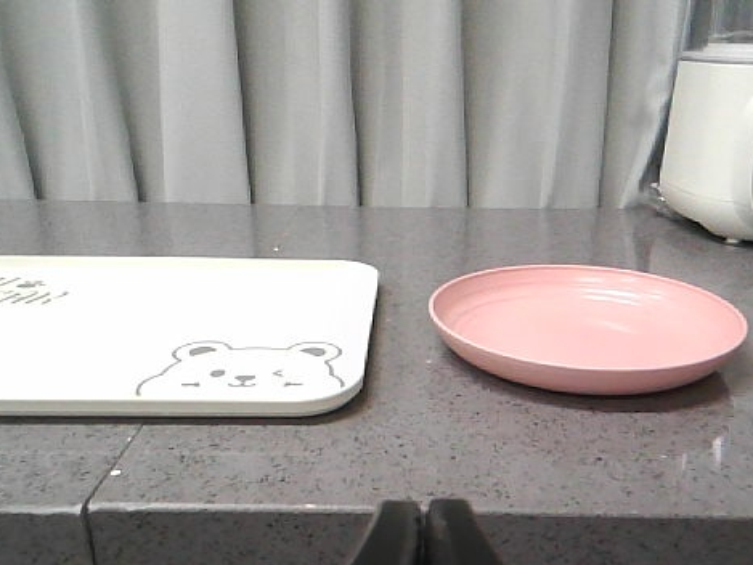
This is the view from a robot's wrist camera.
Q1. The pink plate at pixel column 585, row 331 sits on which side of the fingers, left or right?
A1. Looks like right.

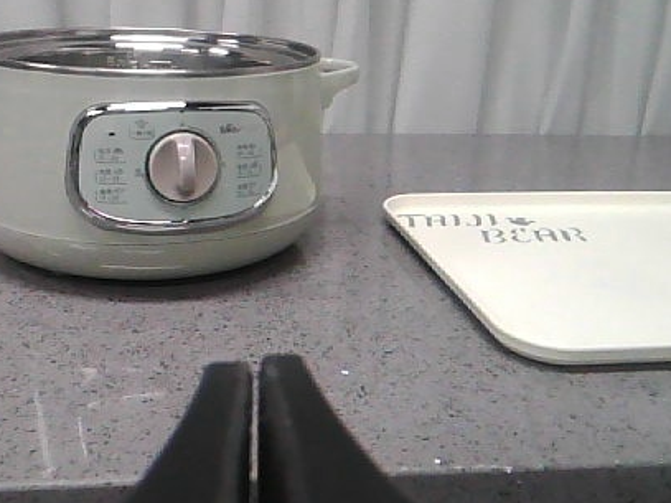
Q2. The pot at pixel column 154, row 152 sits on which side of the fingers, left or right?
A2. Looks like left.

